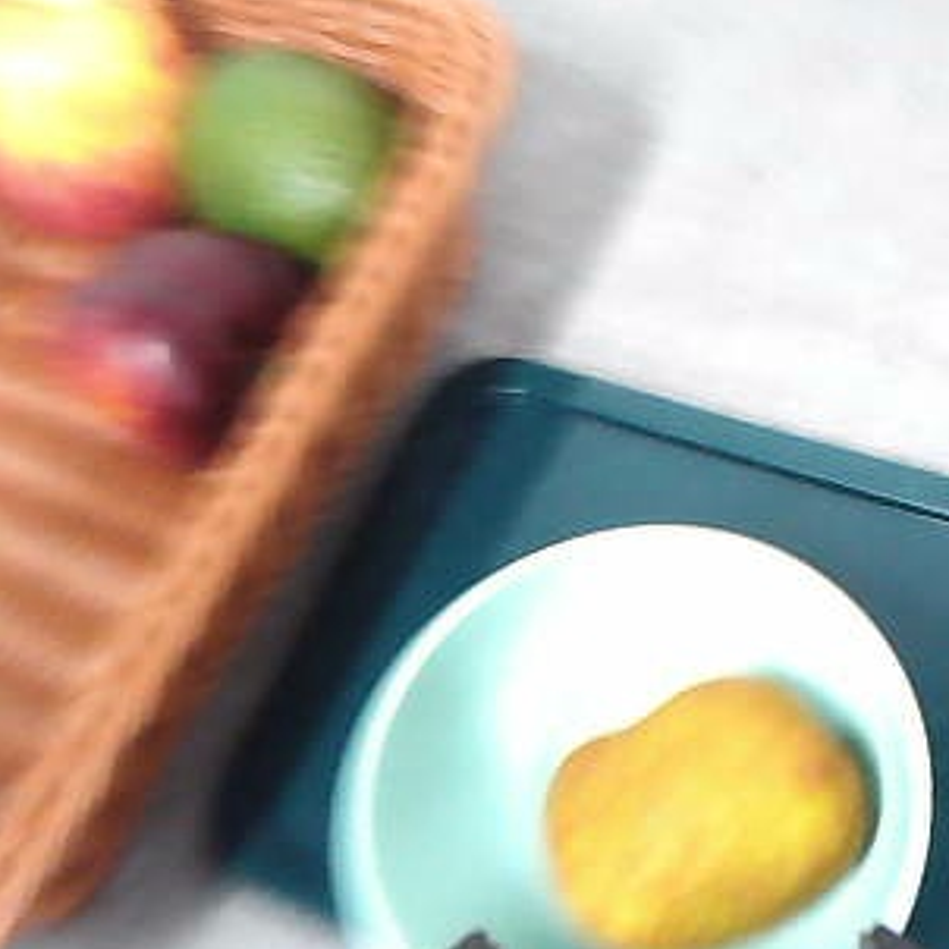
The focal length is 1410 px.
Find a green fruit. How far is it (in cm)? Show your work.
Pixel: (287, 152)
Opposite edges: (188, 114), (380, 184)
Span in pixels = sqrt((380 - 188)^2 + (184 - 114)^2) = 204 px
True span: about 5.4 cm
Distance from the camera = focal length * true span / span in pixels = 1410 * 5.4 / 204 = 37.3 cm
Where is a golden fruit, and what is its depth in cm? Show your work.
Pixel: (708, 818)
Opposite edges: (560, 903), (848, 742)
Span in pixels = sqrt((848 - 560)^2 + (903 - 742)^2) = 330 px
True span: about 6.9 cm
Distance from the camera = focal length * true span / span in pixels = 1410 * 6.9 / 330 = 29.5 cm
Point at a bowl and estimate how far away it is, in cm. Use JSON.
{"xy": [444, 799], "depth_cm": 31.4}
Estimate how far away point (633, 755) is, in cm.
29.7
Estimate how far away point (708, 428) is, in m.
0.375
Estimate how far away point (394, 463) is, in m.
0.393
